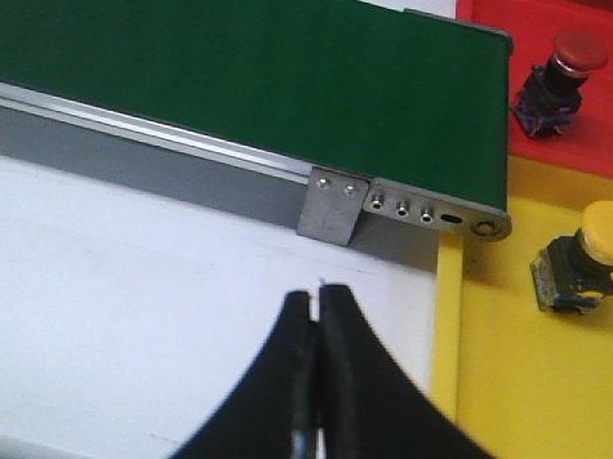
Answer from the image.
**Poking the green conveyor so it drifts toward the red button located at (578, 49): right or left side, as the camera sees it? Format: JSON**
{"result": "left"}

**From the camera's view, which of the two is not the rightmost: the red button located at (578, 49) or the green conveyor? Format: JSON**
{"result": "the green conveyor"}

